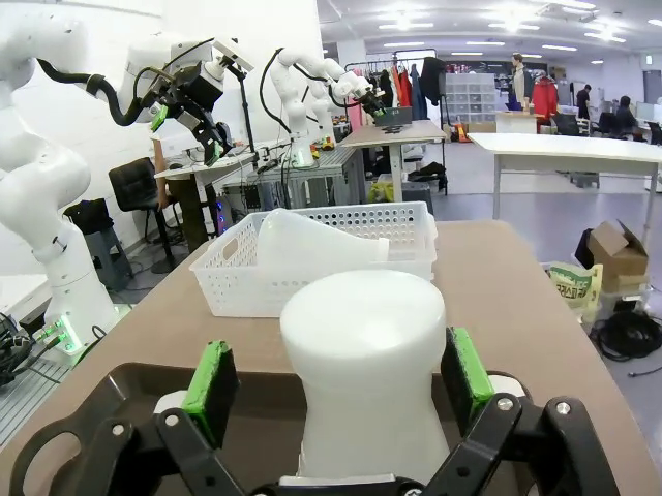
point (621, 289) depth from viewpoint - 144.6 cm
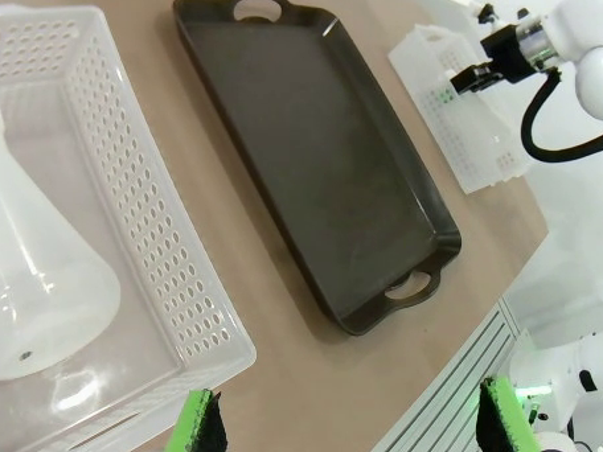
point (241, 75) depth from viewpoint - 50.3 cm
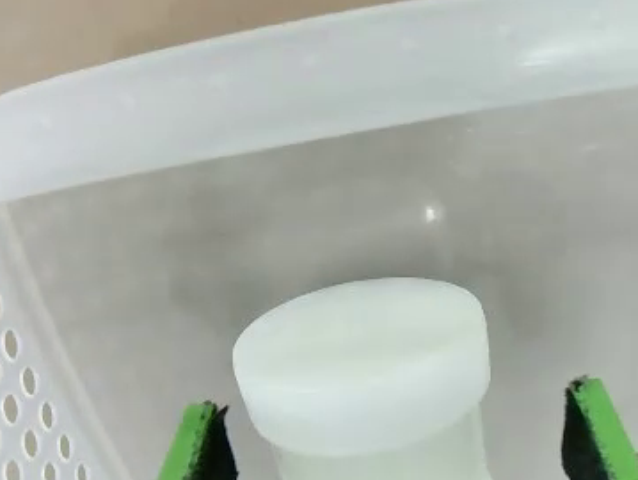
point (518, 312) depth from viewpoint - 16.1 cm
